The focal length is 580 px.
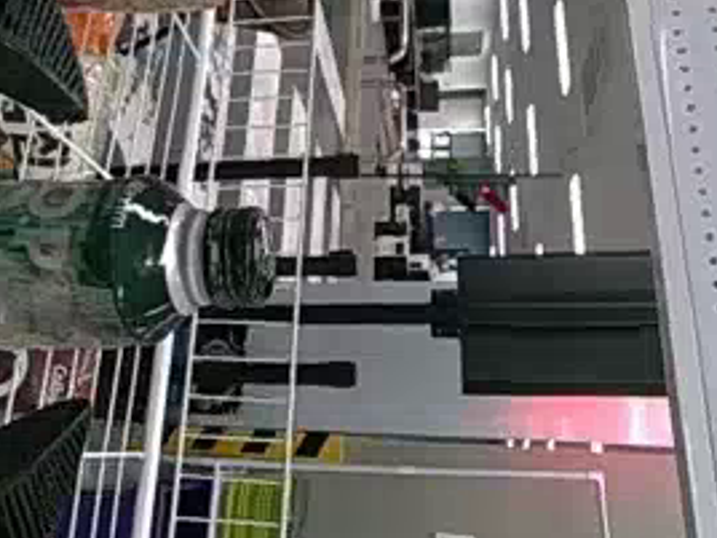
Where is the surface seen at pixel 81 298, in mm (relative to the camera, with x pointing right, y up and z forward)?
(-95, -10, 192)

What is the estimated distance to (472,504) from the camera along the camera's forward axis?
1.909 m

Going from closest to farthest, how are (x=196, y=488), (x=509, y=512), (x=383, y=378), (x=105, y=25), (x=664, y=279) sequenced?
(x=664, y=279)
(x=105, y=25)
(x=196, y=488)
(x=509, y=512)
(x=383, y=378)

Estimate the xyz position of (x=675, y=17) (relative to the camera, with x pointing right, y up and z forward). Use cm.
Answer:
(23.6, 18.8, 44.5)

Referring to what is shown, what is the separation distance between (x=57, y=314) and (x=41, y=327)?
13 millimetres

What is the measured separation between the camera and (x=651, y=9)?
450mm

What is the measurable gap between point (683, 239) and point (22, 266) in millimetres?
390

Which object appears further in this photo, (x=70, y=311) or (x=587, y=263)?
(x=587, y=263)

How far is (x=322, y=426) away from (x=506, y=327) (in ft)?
3.145

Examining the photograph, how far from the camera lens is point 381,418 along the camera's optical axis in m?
2.058

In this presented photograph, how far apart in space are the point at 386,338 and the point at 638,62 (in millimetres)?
1768

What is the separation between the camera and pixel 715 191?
0.406 metres

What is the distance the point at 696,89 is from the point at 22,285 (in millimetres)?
447

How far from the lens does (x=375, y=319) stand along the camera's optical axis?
4.461ft

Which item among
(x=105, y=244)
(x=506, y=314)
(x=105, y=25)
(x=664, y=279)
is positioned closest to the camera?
(x=105, y=244)

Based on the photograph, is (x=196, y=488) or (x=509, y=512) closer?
(x=196, y=488)

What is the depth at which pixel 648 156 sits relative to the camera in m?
0.417

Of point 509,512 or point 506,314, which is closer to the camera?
point 506,314

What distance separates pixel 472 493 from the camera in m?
1.919

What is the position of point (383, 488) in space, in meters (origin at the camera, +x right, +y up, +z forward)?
(0.080, -0.731, 1.961)

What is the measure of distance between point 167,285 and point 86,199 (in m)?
0.041

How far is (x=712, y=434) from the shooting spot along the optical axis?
1.194 ft

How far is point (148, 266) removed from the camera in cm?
19.3
